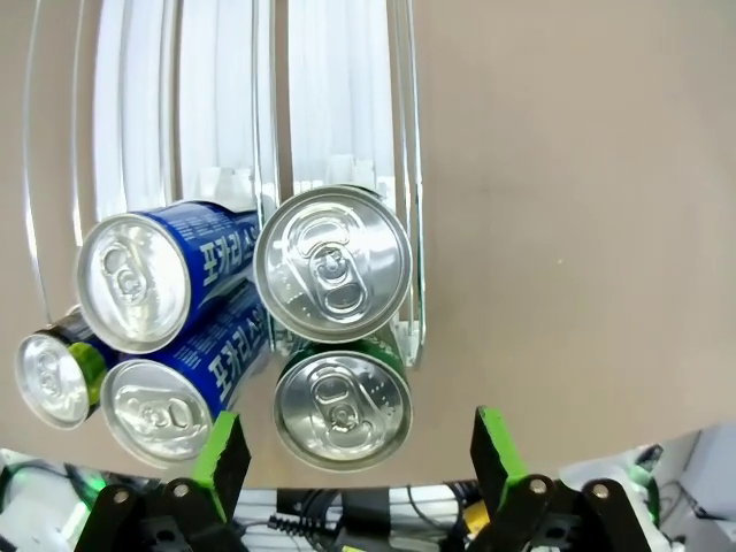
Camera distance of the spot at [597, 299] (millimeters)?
285 mm.
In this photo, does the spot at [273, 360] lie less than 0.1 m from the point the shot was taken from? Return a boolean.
False
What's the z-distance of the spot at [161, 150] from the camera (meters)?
0.248 m.
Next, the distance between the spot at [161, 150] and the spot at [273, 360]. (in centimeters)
16.8 cm.
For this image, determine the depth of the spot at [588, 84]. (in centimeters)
24.8 cm.
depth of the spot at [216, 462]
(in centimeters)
10.1 cm.
